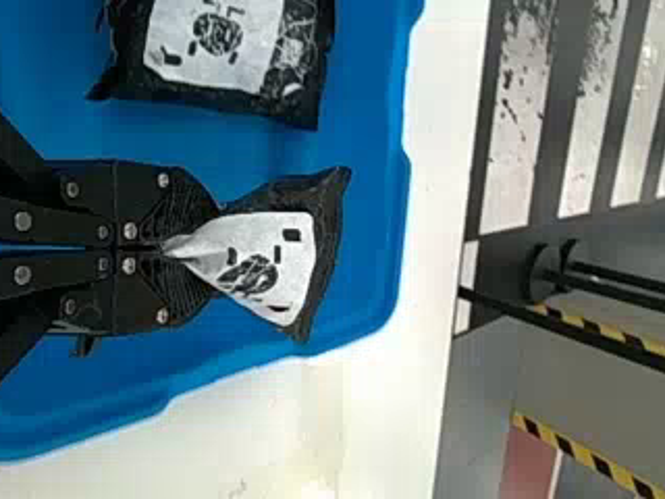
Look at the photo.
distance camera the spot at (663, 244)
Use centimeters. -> approx. 377.1 cm
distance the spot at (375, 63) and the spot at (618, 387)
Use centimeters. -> approx. 230.9 cm
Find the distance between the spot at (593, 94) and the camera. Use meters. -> approx. 2.244 m
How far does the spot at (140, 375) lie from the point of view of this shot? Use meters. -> approx. 0.226 m
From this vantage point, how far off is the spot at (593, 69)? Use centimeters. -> approx. 217.7 cm
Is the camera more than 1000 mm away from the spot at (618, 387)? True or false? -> true
